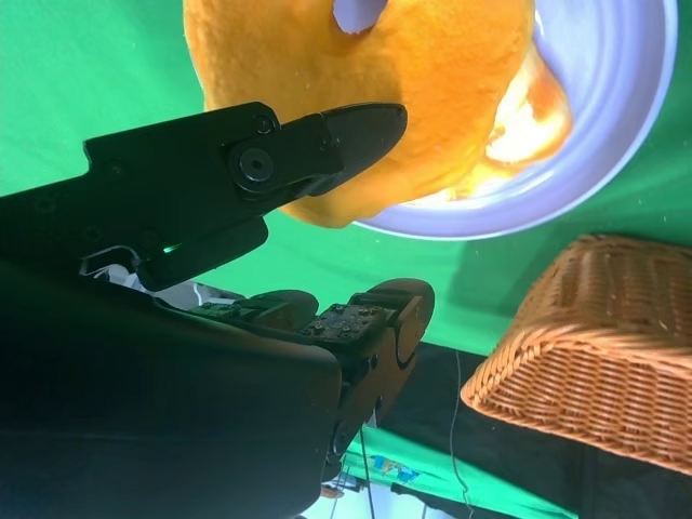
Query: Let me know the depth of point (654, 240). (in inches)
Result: 9.4 in
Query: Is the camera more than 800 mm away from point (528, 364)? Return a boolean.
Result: False
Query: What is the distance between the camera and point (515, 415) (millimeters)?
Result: 335 mm
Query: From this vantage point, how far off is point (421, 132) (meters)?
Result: 0.117 m
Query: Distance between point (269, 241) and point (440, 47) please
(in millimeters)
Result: 284 mm
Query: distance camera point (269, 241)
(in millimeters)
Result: 376 mm
